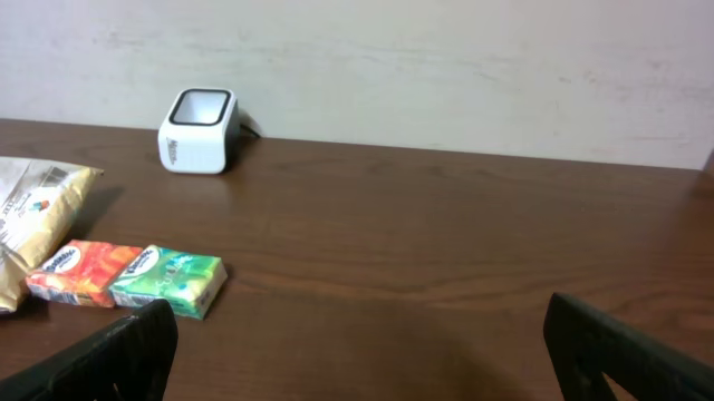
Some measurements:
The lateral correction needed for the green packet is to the left.
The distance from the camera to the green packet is 29 cm.
